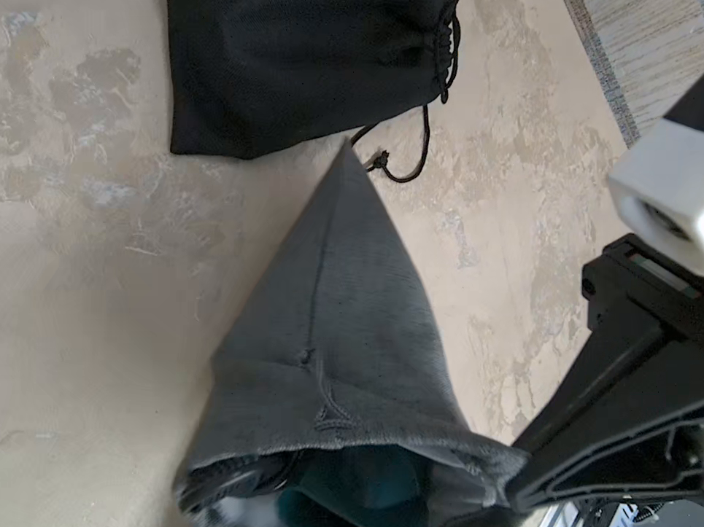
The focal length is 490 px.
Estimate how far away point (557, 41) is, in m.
0.552
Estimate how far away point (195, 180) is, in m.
0.332
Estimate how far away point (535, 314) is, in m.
0.503
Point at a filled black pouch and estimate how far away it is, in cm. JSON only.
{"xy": [292, 21], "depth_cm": 29.6}
